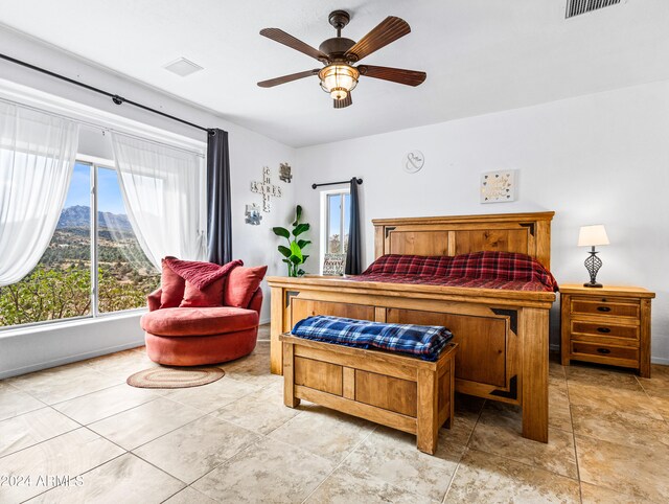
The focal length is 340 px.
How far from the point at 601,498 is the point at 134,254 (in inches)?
168

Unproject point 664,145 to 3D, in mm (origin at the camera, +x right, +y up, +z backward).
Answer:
(3246, 1044, -3330)

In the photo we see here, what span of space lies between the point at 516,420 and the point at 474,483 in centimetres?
78

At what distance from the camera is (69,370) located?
2.95 metres

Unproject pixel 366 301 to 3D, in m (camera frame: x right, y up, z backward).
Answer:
(0.23, -0.36, -2.46)

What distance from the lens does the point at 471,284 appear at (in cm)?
256

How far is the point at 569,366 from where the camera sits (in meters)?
3.24

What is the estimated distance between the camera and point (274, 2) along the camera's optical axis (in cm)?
228

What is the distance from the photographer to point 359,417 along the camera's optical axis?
214 cm

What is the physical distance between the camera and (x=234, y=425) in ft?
6.75

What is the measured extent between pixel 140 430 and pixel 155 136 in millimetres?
3134

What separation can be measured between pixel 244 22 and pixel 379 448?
2.96 m

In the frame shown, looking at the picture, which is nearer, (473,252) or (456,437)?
(456,437)

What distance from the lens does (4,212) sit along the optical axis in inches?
106

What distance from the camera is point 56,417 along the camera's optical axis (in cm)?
213

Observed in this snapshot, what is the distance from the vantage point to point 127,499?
4.70ft

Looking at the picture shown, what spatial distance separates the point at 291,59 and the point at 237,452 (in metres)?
2.99

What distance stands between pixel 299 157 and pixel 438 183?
239 cm

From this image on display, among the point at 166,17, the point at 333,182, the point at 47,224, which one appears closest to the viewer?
the point at 166,17

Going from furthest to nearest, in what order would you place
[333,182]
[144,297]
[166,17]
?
1. [333,182]
2. [144,297]
3. [166,17]

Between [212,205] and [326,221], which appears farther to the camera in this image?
[326,221]

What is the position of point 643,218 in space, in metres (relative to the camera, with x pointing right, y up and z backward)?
(3.10, 0.34, -3.39)

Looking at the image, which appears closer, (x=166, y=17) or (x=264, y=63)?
(x=166, y=17)
